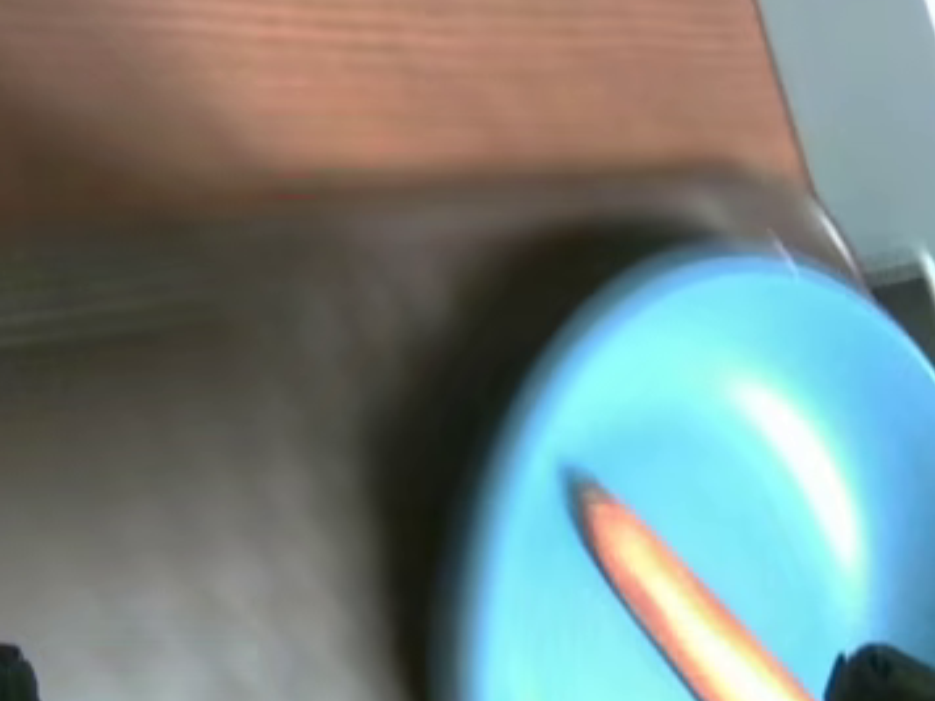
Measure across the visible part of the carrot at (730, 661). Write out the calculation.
True span ≈ 2.3 cm
Edge pixels: (691, 690), (757, 642)
Span in pixels = √((757 - 691)² + (690 - 642)²) = 82 px
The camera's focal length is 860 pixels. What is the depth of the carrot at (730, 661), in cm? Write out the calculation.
Distance from the camera = focal length × true span / span in pixels = 860 × 2.3 / 82 = 24.1 cm
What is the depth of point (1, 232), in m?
0.184
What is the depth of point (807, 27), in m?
0.308
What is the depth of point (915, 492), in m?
0.268
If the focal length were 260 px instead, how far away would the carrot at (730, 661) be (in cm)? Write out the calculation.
Distance from the camera = focal length × true span / span in pixels = 260 × 2.3 / 82 = 7.3 cm
